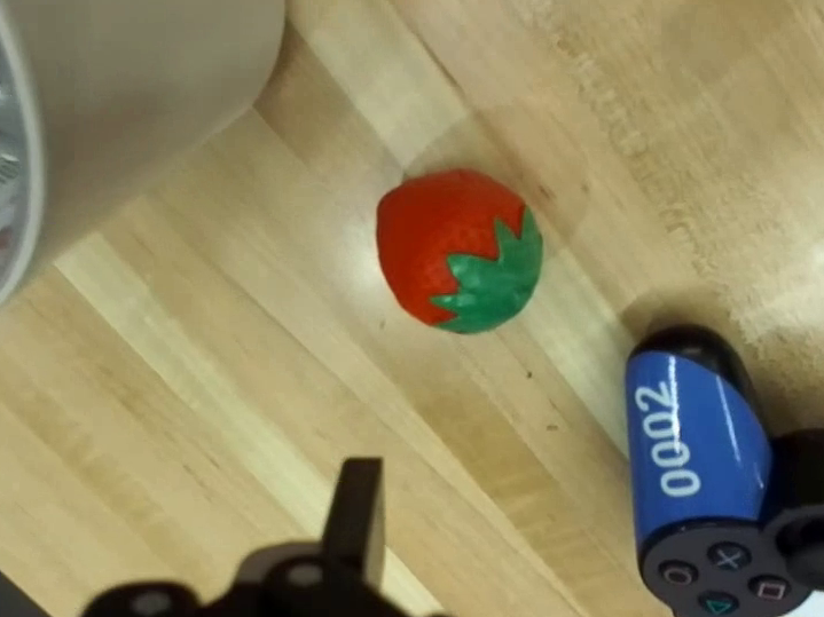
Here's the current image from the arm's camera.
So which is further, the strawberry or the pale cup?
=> the strawberry
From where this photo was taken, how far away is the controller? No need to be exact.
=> 9 in
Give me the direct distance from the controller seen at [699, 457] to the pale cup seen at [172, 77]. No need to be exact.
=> 6 in
